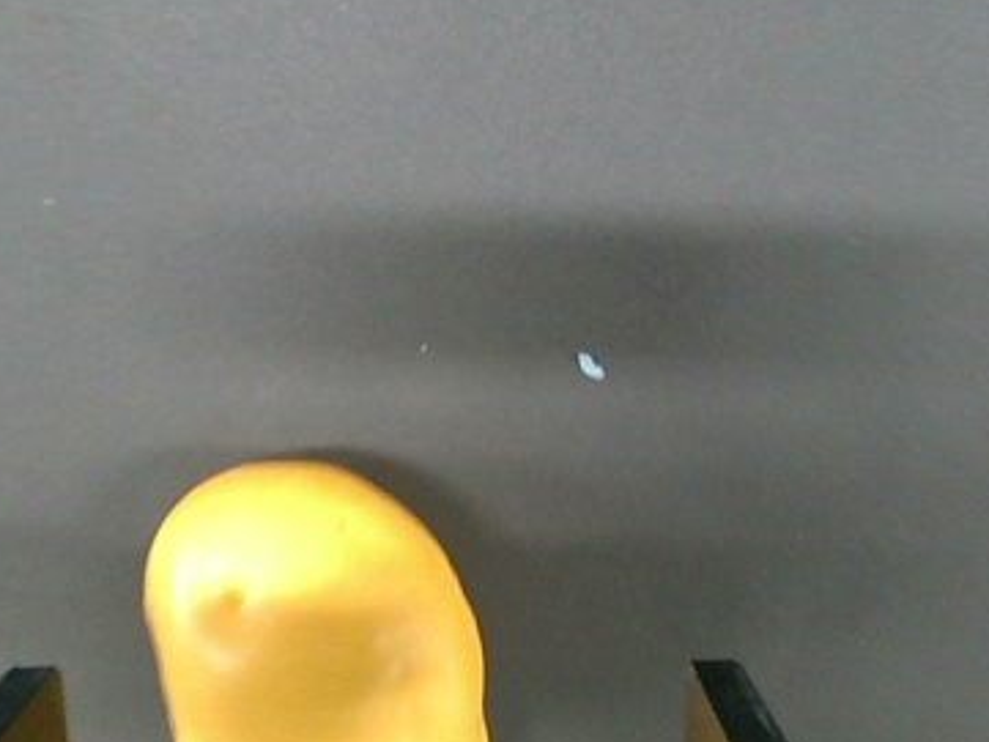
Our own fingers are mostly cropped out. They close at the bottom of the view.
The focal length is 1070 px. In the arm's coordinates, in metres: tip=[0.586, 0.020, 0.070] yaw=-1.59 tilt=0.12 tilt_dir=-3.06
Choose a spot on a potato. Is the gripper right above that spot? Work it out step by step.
Potato: at (313, 685)
Where the gripper would land: (390, 607)
Gap right in the image ≈ -0.015 m
Gap up in the image ≈ -0.013 m
Image right, in the arm's axes = (cos(yaw), sin(yaw)) = (cos(-1.59), sin(-1.59)) = (-0.019, -1.000)
Image up, in the arm's axes = (-sin(yaw), cos(yaw)) = (1.000, -0.019)
Move = gap right * image right + gap up * image up = -0.015 * (-0.019, -1.000) + (-0.013) * (1.000, -0.019) = (-0.013, 0.015) m
Target = tip + move = (0.586, 0.020) + (-0.013, 0.015) = (0.573, 0.035) m
Length of the move = sqrt((-0.013)^2 + 0.015^2) = 0.01985 m
Lined up (within 0.02 m)? 0.01985 < 0.02, so yes
